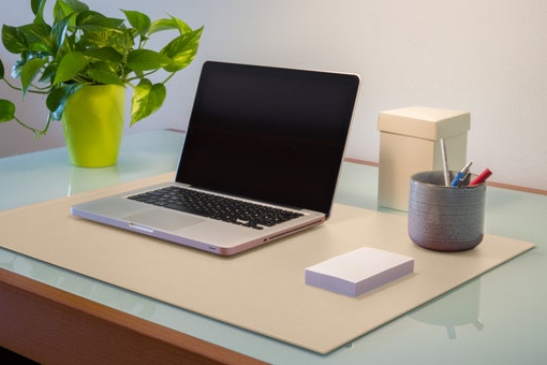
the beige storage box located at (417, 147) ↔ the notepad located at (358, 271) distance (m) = 0.36
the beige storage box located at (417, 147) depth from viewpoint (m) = 1.89
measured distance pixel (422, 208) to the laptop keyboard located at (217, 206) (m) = 0.32
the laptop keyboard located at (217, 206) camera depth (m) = 1.86
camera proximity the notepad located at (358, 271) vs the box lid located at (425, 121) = notepad
